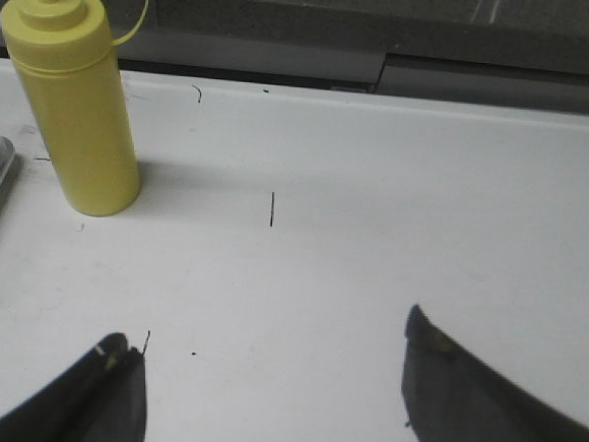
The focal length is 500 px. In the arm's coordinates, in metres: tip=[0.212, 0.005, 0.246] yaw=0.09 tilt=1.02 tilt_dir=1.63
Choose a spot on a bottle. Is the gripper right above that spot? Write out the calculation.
Bottle: pixel (57, 37)
Where the gripper would land: below the image
Error right in the image ≈ -0.114 m
Error up in the image ≈ 0.214 m
Image right, in the arm's axes = (cos(yaw), sin(yaw)) = (cos(0.09), sin(0.09)) = (0.996, 0.090)
Image up, in the arm's axes = (-sin(yaw), cos(yaw)) = (-0.090, 0.996)
Move = error right × image right + error up × image up = -0.114 × (0.996, 0.090) + 0.214 × (-0.090, 0.996) = (-0.133, 0.203) m
New position = tip + move = (0.212, 0.005) + (-0.133, 0.203) = (0.079, 0.208) m
Length of the move = √((-0.133)² + 0.203²) = 0.243 m
Lined up (within 0.02 m)? 0.243 ≥ 0.02, so no
